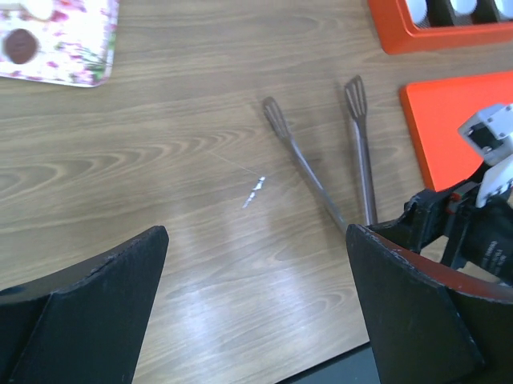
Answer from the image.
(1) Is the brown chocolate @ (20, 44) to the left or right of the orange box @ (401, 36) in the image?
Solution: Left
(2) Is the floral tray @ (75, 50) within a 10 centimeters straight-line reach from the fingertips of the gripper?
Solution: No
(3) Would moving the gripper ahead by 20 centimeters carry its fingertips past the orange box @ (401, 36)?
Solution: No
